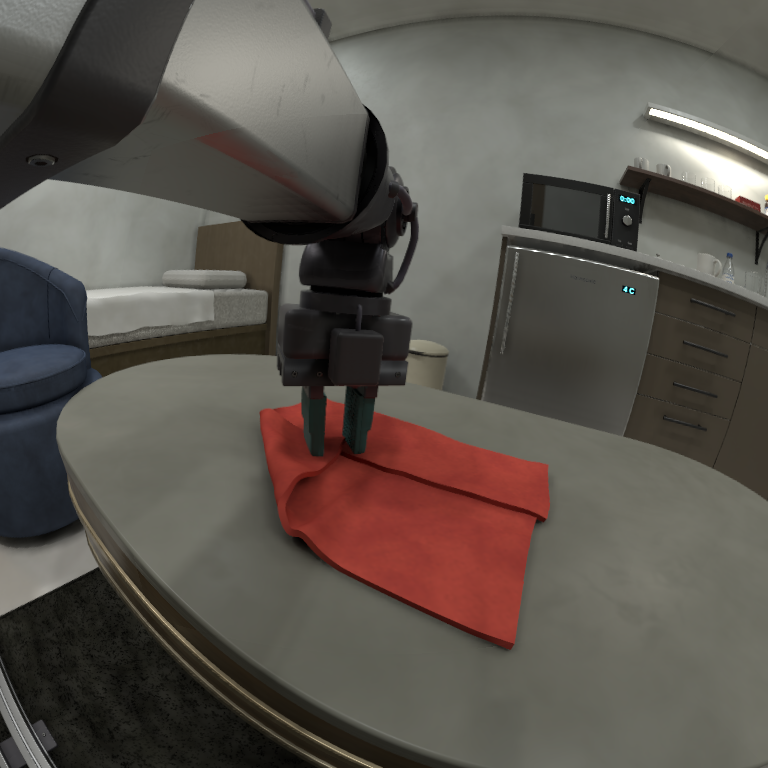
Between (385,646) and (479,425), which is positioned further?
(479,425)

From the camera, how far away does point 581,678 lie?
96 millimetres

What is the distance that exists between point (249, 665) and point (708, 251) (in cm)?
212.0

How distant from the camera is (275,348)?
2.39m

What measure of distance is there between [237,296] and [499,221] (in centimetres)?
158.9

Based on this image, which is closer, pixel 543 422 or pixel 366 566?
pixel 366 566

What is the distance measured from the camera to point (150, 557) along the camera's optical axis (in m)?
0.14

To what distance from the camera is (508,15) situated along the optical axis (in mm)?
1146

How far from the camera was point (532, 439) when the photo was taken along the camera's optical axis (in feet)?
1.25

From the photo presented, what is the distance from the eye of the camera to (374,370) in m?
0.23

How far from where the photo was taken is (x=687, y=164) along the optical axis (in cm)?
102.0

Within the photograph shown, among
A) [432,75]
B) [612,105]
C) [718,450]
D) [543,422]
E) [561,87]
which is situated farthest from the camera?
[432,75]

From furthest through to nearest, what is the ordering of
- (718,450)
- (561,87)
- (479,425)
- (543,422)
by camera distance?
(561,87)
(718,450)
(543,422)
(479,425)

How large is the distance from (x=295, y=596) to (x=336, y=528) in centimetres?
5.5

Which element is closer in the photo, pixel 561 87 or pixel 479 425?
pixel 479 425

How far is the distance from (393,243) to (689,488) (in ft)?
1.34

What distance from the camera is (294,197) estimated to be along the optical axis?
100mm

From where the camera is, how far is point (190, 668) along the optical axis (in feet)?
0.56

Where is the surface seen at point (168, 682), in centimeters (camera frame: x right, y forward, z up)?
(-37.5, 35.1, -51.9)

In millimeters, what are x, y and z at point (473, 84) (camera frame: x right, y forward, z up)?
(517, 1410, 1729)

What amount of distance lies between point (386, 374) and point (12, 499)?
0.92 metres

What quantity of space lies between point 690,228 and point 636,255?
0.85 meters

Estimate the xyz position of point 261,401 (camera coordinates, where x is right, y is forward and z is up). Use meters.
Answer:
(-0.144, 0.388, -0.021)
